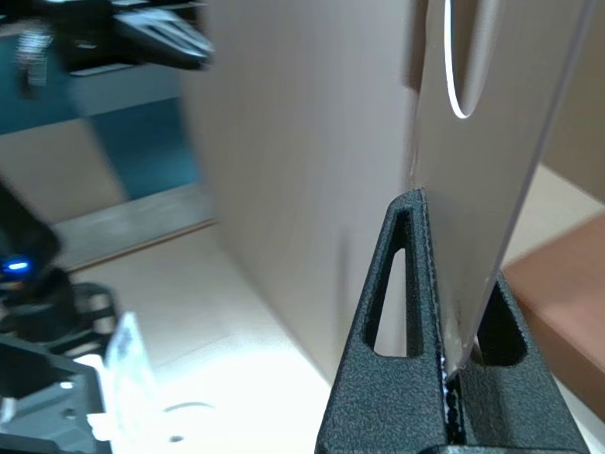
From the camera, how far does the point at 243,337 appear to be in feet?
4.182

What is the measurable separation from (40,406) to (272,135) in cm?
65.2

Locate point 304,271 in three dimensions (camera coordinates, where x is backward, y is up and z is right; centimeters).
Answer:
(-106.4, -9.3, 0.8)

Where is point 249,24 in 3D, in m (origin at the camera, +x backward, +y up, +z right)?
(-0.850, 0.334, -0.083)

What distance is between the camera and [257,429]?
42.26 inches

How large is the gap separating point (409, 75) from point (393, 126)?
0.265ft

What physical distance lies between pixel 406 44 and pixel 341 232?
385 millimetres

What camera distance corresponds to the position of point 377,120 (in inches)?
24.81

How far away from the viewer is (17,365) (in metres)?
0.374

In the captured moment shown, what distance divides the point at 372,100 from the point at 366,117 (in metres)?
0.030

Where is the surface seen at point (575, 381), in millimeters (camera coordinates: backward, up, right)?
(-670, -225, 397)

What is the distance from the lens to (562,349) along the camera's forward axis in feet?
2.202

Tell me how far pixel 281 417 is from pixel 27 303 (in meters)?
0.612

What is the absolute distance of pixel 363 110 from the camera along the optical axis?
0.651 meters

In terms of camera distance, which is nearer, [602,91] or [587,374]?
[587,374]

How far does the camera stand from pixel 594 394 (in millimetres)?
645

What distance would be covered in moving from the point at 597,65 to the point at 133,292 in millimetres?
1257

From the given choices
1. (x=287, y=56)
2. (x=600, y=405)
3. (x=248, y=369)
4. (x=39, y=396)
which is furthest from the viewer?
(x=248, y=369)

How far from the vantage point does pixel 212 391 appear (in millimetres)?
1167

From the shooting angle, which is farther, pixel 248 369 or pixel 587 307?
pixel 248 369

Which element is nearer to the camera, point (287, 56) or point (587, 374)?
point (587, 374)

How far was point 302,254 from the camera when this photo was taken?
104.1cm

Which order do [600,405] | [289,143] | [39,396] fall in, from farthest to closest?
[289,143] → [600,405] → [39,396]
